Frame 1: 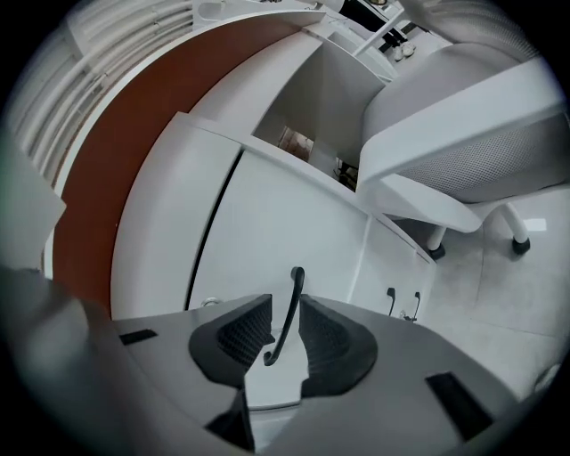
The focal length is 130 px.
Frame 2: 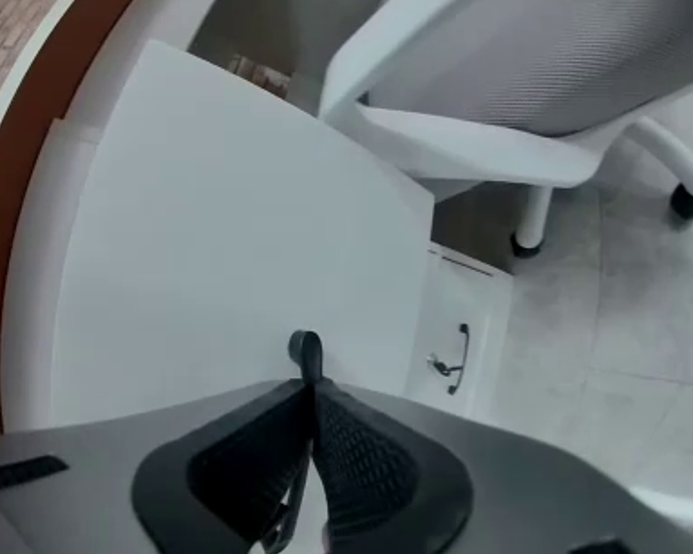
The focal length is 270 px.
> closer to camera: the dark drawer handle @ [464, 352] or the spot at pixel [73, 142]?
the spot at pixel [73, 142]
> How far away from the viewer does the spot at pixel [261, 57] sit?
577 millimeters
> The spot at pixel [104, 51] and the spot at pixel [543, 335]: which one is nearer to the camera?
the spot at pixel [104, 51]
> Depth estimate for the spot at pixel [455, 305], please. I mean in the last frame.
421 millimeters
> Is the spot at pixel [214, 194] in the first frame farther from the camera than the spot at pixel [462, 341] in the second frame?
no
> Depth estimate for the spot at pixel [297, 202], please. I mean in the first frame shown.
125 millimeters
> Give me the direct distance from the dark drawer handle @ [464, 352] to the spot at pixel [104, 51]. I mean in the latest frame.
594 millimeters
